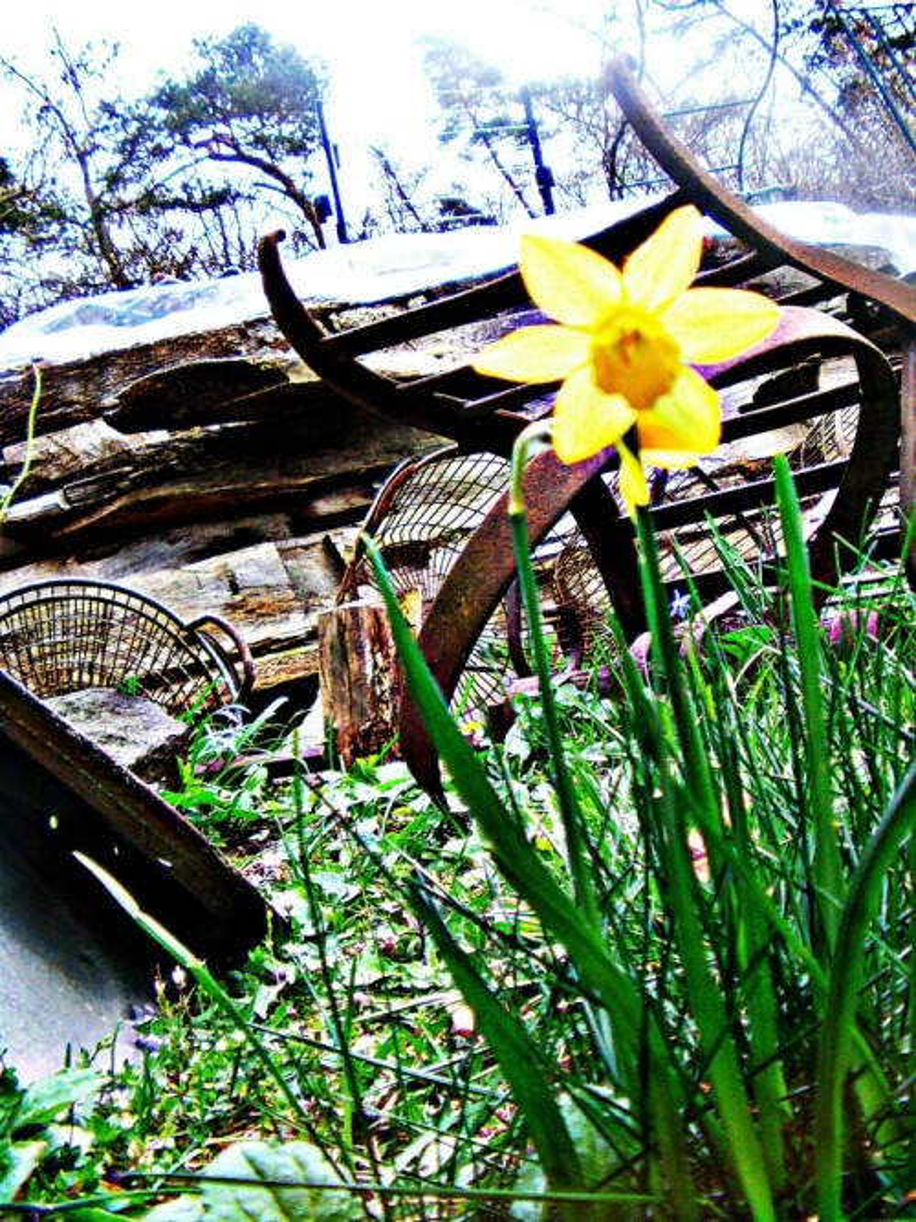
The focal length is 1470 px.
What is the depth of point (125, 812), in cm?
104.0
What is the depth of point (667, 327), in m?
0.641
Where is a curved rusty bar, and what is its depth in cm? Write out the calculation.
Pixel: (499, 576)
Opposite edges: (400, 730), (605, 451)
Apparent span = √((605 − 400)² + (730 − 451)²) = 346 px
Physical span ≈ 27.4 cm
Distance = focal length × physical span / apparent span = 1470 × 27.4 / 346 = 116.4 cm
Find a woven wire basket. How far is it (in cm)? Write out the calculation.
Pixel: (435, 545)
Opposite edges: (414, 460), (502, 697)
Apparent span = √((502 − 414)² + (697 − 460)²) = 253 px
Physical span ≈ 34.0 cm
Distance = focal length × physical span / apparent span = 1470 × 34.0 / 253 = 197.5 cm
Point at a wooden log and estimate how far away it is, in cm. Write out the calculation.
Pixel: (361, 676)
Opposite edges: (348, 766), (365, 598)
Apparent span = √((365 − 348)² + (766 − 598)²) = 169 px
Physical span ≈ 21.6 cm
Distance = focal length × physical span / apparent span = 1470 × 21.6 / 169 = 187.9 cm
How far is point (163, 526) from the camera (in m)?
2.908
